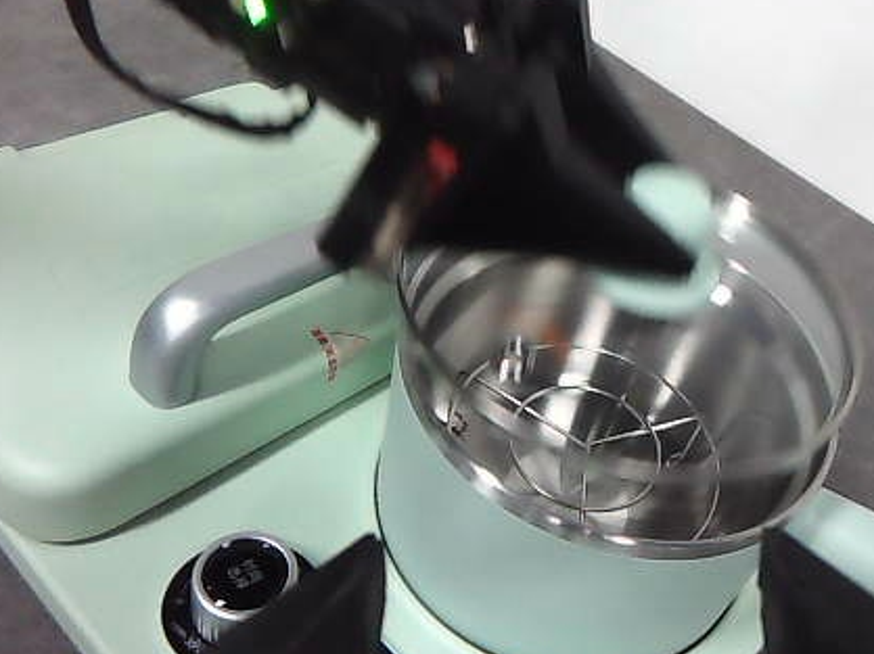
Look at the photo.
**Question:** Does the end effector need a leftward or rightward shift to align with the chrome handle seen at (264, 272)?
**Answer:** left

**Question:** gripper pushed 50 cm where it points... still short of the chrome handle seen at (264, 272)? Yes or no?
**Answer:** no

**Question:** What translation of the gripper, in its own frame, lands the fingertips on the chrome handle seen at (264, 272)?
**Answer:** left 10.7 cm, down 2.6 cm and forward 21.1 cm

